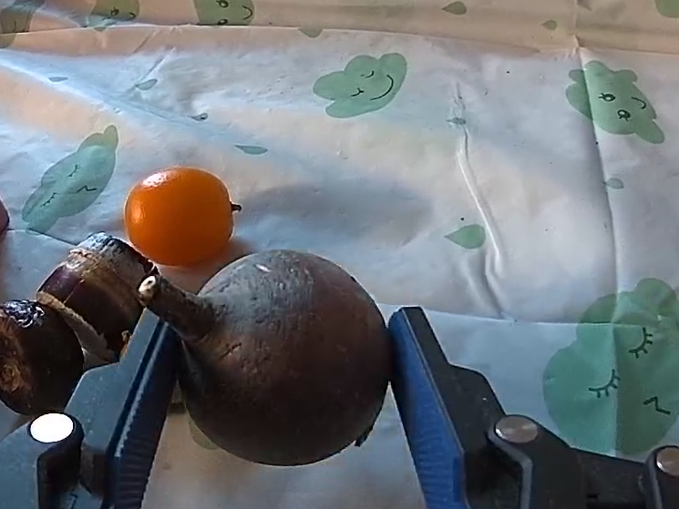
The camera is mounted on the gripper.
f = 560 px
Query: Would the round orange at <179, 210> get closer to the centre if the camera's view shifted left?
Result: yes
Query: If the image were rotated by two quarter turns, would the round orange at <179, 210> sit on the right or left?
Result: right
